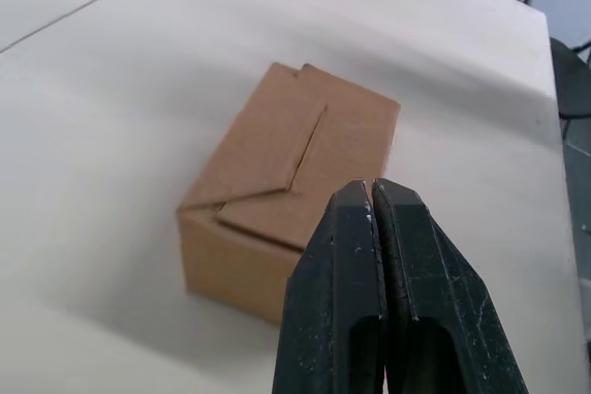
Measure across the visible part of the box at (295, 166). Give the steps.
True span ~ 12.2 cm
Endpoints: (211, 297), (350, 83)
Span in the image = sqrt((350 - 211)**2 + (297 - 83)**2) = 255 px
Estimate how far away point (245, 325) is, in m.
0.176
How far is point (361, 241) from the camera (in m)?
0.067
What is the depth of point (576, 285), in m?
0.259
